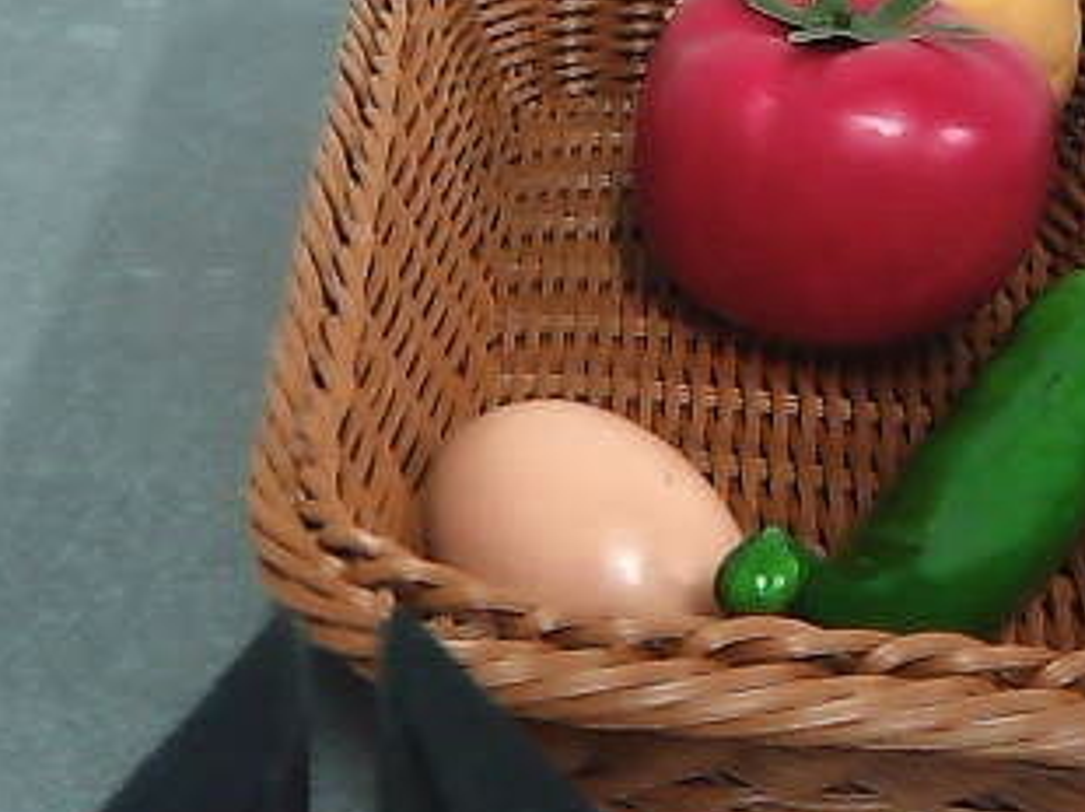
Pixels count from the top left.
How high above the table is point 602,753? Its height is 1.0 in.
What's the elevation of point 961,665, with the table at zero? It's 2.4 in up.
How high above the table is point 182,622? It's 0.0 in up.
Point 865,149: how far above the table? Its height is 2.7 in.
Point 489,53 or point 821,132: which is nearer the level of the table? It's point 489,53.
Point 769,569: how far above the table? It's 2.7 in up.
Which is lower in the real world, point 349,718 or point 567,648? It's point 349,718.
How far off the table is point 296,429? Its height is 2.5 in.
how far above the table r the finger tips The tips are 4.6 in up.
